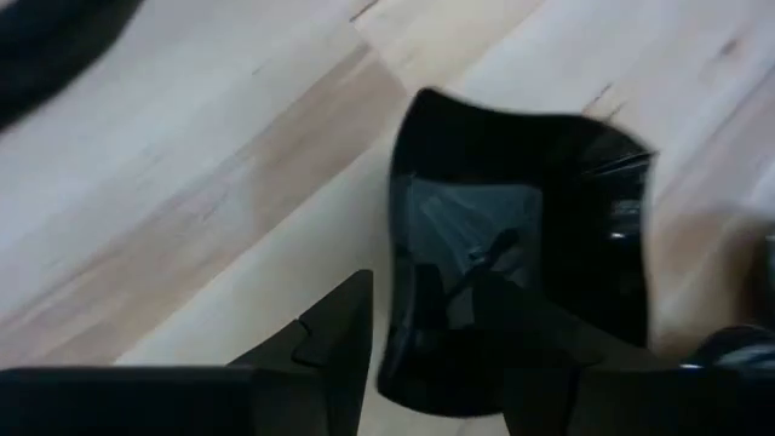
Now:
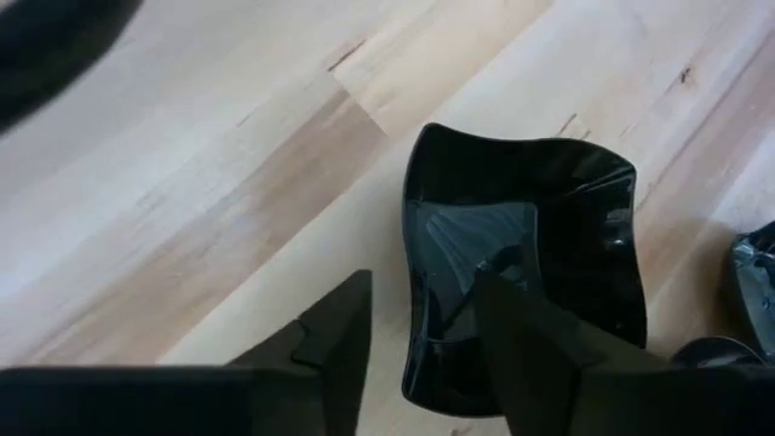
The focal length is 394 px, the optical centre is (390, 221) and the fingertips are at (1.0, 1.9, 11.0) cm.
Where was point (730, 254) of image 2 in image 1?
[764, 244]
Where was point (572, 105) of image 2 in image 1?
[605, 76]
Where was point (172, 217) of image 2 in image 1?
[177, 173]
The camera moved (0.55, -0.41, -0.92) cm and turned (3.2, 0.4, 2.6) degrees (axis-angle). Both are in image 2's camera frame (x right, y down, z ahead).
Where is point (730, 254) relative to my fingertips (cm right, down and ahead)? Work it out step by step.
Same point in image 1: (764, 244)
Lens distortion: small
With the camera's turn undone = (764, 244) rotated by (-3.2, -0.4, -2.6) degrees = (761, 249)
Disparity in x = 761 - 730 = 31 px
Pixels from centre = 761 - 390 = 371 px
Depth = (focal length * move right - pixels from centre * move ahead) / disparity = (394 * 0.55 - 371 * (-0.92)) / 31 = (216.7 - (-341.32)) / 31 = 558.02 / 31 = 18.0 cm
Right of the camera ~ 15.8 cm
Down from the camera ~ 1.5 cm
From the fingertips = (right, down, depth) - fingertips = (15.8, 1.5, 18.0) - (1.0, 1.9, 11.0) = (14.8, -0.4, 7.0) cm
Would closing now pinch that exact spot? no
